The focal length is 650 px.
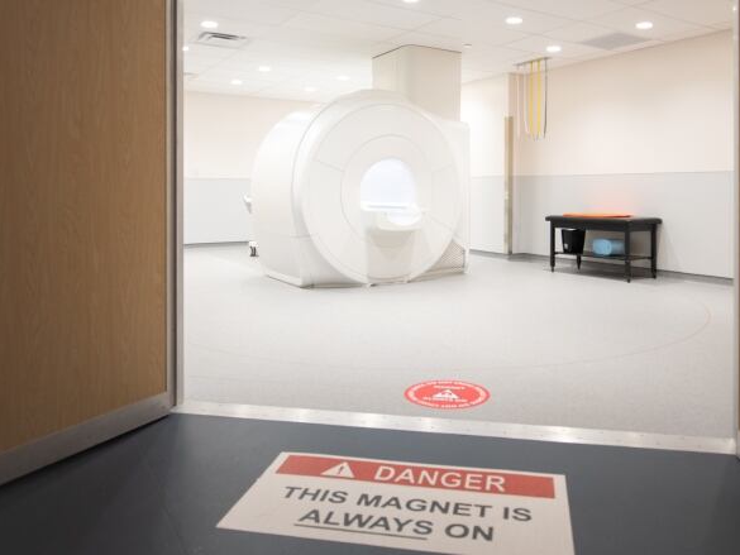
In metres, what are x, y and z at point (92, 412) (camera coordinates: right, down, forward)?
(-0.95, 0.47, 2.31)

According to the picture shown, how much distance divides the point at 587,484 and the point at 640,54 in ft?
22.0

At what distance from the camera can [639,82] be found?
24.1 feet

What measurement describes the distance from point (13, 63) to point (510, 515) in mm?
1943

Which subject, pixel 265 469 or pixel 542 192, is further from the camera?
pixel 542 192

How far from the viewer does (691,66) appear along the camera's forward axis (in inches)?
267

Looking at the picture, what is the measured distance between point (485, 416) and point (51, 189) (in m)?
1.80

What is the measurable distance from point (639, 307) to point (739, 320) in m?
3.27

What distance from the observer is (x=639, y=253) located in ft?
24.6

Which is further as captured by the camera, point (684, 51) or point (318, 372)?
point (684, 51)

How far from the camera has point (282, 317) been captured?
4.95m

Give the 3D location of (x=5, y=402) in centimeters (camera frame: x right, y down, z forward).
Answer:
(-108, 37, 200)

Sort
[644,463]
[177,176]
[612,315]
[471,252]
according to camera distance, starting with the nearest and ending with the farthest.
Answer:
1. [644,463]
2. [177,176]
3. [612,315]
4. [471,252]

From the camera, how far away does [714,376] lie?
3.22m

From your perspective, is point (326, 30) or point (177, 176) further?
point (326, 30)

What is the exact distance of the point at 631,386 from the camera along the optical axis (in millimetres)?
3069

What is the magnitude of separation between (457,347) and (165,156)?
213 cm

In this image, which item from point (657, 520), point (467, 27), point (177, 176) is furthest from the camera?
point (467, 27)

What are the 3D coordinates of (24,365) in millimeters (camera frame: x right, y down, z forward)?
(-1051, 270, 2055)

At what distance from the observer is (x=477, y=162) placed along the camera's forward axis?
31.1ft

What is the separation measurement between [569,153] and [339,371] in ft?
19.4

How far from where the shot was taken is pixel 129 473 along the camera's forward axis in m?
2.09

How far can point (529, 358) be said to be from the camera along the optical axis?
3.64 metres
